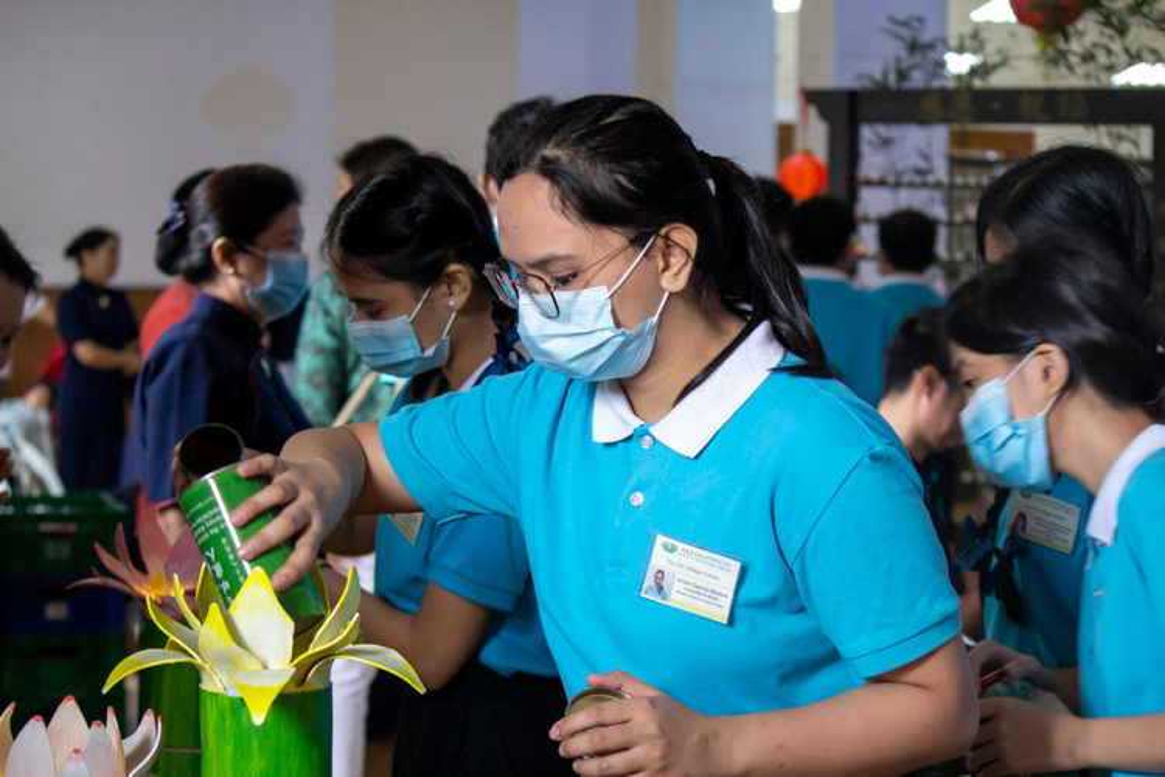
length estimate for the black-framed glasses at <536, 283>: 0.15 m
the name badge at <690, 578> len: 0.08 m
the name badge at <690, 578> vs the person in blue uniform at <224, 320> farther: the person in blue uniform
